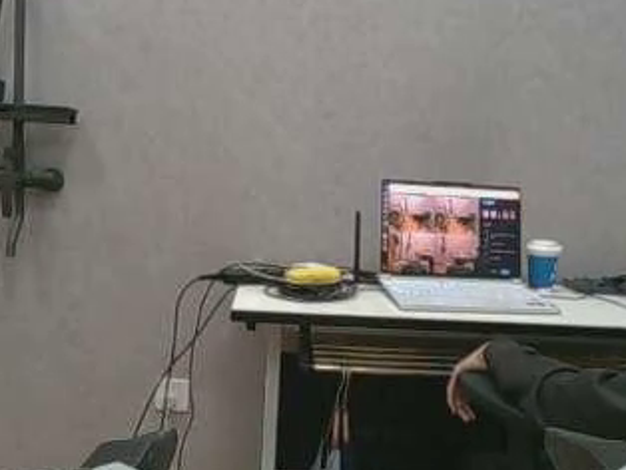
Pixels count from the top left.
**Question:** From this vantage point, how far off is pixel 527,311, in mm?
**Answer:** 1644 millimeters.

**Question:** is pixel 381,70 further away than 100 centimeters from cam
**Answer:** Yep.

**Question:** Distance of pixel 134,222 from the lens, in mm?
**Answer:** 2037 millimeters.

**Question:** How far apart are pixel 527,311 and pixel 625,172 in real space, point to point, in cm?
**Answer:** 65.8 centimeters.

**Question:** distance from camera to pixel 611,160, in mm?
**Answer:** 2066 millimeters.

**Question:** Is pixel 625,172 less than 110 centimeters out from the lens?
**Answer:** Nope.

